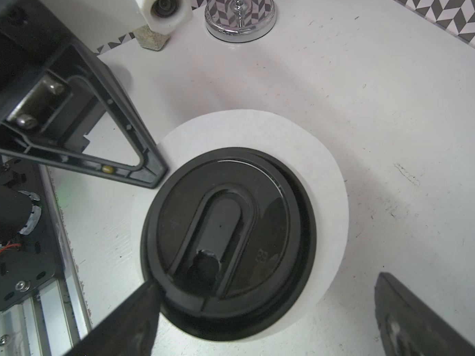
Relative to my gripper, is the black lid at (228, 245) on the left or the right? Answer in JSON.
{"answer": "left"}

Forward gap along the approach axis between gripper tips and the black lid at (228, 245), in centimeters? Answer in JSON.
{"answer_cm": 2.0}

